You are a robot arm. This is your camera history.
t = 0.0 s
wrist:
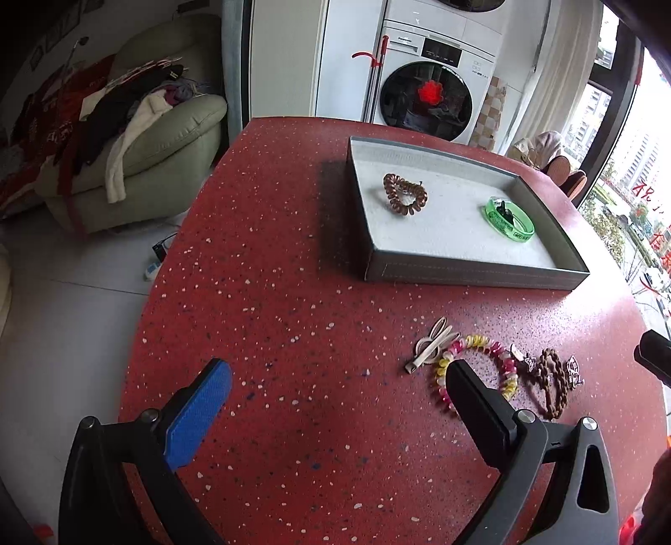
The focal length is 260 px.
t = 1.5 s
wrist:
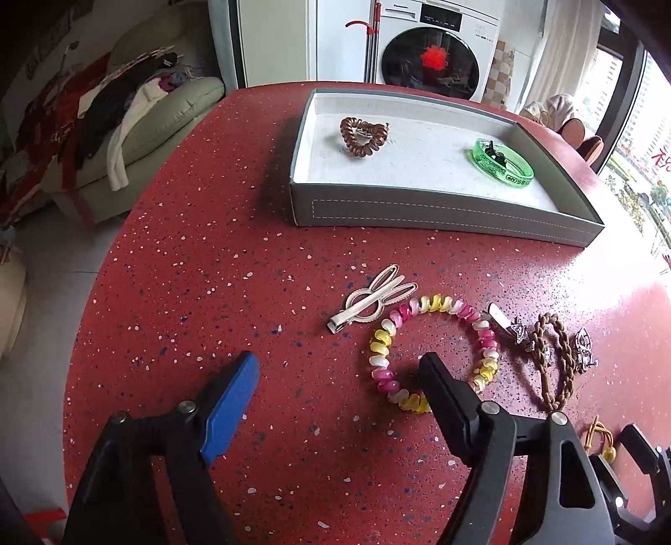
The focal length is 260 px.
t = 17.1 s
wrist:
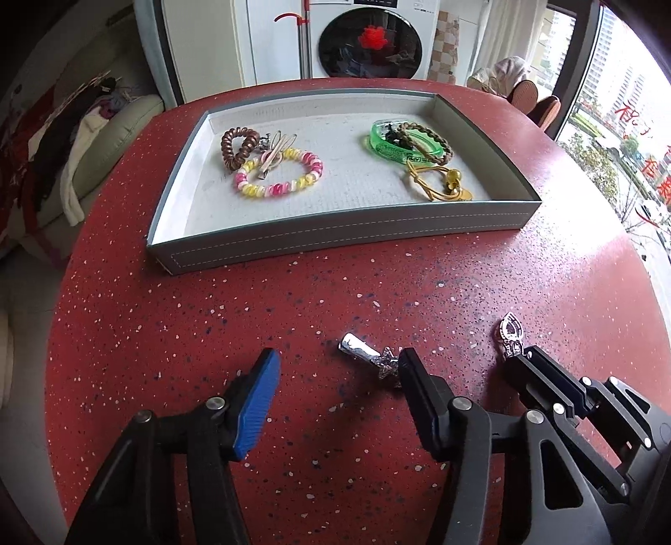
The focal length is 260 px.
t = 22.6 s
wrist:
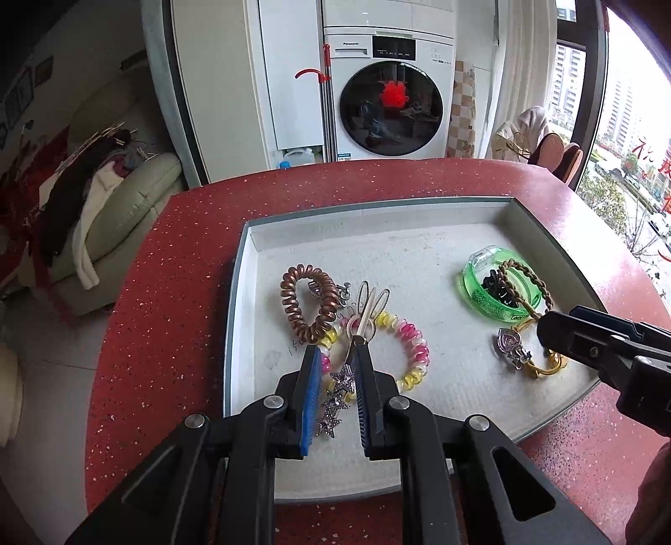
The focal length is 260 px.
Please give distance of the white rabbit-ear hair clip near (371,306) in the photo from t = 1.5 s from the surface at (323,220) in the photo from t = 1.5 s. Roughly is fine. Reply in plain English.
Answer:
Around 6cm.
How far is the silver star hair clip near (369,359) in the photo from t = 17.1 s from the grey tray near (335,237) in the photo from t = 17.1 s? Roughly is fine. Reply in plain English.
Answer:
I get 7cm.
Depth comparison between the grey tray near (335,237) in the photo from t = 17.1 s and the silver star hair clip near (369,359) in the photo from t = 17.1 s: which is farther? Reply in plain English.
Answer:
The grey tray is further away.
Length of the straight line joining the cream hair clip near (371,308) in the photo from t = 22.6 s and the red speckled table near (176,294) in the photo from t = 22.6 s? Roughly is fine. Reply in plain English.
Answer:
It's about 18cm.
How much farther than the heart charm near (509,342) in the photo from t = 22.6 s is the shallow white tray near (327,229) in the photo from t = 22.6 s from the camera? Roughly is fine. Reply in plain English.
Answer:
The gap is 8cm.
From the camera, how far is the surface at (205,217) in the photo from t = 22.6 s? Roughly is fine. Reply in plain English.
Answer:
It's roughly 30cm from the lens.
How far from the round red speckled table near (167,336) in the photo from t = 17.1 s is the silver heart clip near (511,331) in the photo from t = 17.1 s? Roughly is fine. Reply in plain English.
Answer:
roughly 22cm
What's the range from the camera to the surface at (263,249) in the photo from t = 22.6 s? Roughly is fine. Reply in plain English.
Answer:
Depth: 24cm.
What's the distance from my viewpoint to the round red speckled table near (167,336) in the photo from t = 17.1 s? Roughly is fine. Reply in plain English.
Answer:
Depth: 14cm.
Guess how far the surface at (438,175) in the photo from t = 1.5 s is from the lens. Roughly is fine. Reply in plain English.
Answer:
20cm.
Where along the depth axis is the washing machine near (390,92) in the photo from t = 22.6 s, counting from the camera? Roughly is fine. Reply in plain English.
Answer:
Close to 91cm.
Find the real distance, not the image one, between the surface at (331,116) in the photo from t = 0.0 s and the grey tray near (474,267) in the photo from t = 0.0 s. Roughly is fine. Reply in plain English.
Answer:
About 133cm apart.
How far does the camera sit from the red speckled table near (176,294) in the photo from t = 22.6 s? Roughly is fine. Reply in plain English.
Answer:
It's 22cm away.
